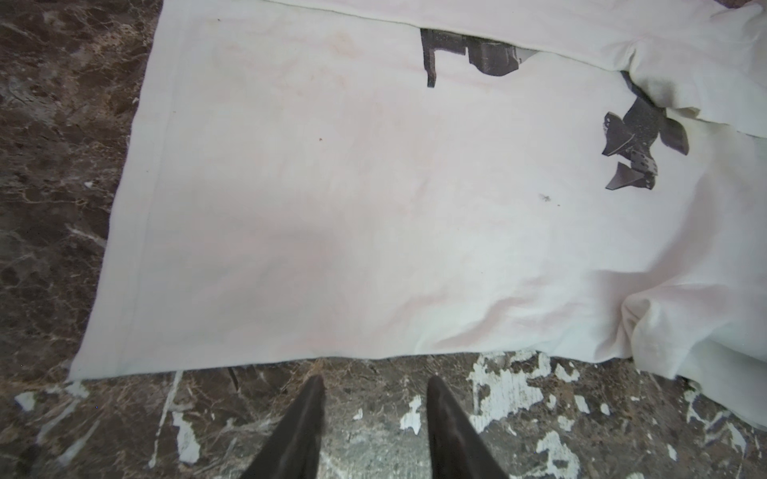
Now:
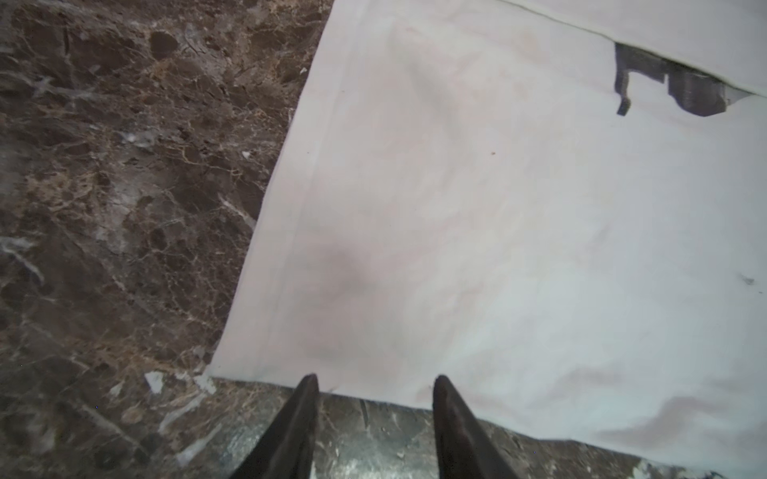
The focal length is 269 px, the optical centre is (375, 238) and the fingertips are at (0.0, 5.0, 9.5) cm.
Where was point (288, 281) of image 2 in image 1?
[145, 285]
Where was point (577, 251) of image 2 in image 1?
[403, 204]
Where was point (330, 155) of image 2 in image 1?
[169, 168]
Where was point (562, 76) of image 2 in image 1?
[376, 64]
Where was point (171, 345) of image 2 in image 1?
[37, 366]
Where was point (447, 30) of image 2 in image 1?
[266, 42]
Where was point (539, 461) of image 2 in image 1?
[394, 378]
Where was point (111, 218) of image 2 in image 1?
out of view
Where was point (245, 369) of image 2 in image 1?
[107, 366]
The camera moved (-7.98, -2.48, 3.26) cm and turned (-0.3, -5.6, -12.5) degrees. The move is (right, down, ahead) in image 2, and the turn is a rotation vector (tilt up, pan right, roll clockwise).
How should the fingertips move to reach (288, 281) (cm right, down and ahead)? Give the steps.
Match in image 1: (145, 285)
Lens distortion: small
With the camera's turn undone = (145, 285) rotated by (0.3, 5.6, 12.5) degrees = (183, 236)
Shift in x = 183 - 288 = -105 px
Pixels from centre = 183 - 375 = -192 px
Depth = (focal length · move right - pixels from centre · move ahead) / shift = (269 · (-7.98) - (-192) · 3.26) / (-105) = (-2146.62 - (-625.92)) / (-105) = -1520.7 / (-105) = 14.5 cm
Right of the camera = (x - centre x) · depth / focal length = (288 - 375) · 14.5 / 269 = -4.7 cm
Down from the camera = (y - centre y) · depth / focal length = (281 - 238) · 14.5 / 269 = 2.3 cm
Offset = (right, down, depth) - fingertips = (-4.7, 2.3, 14.5) - (0.0, 5.0, 9.5) = (-4.7, -2.7, 5.0) cm
Would closing now pinch that exact spot? no
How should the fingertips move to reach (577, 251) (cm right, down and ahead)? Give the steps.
Match in image 1: (403, 204)
Lens distortion: small
With the camera's turn undone = (403, 204) rotated by (0.3, 5.6, 12.5) degrees = (437, 212)
Shift in x = 437 - 577 = -140 px
Pixels from centre = 437 - 375 = 62 px
Depth = (focal length · move right - pixels from centre · move ahead) / shift = (269 · (-7.98) - 62 · 3.26) / (-140) = (-2146.62 - 202.12) / (-140) = -2348.74 / (-140) = 16.8 cm
Right of the camera = (x - centre x) · depth / focal length = (577 - 375) · 16.8 / 269 = 12.6 cm
Down from the camera = (y - centre y) · depth / focal length = (251 - 238) · 16.8 / 269 = 0.8 cm
Offset = (right, down, depth) - fingertips = (12.6, 0.8, 16.8) - (0.0, 5.0, 9.5) = (12.6, -4.2, 7.3) cm
Would closing now pinch that exact spot? no
